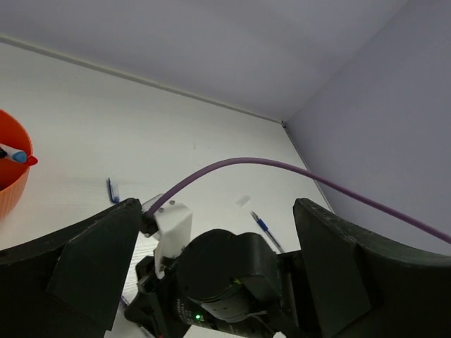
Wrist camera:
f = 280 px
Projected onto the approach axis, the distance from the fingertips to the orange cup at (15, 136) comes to 15.8 centimeters.
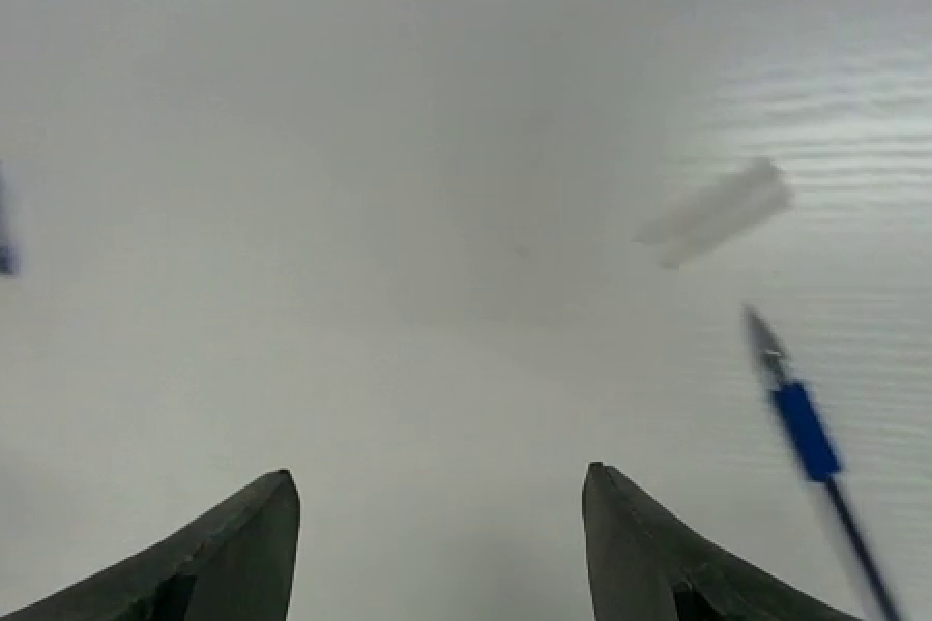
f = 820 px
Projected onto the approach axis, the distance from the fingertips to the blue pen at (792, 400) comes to 7.4 centimeters.
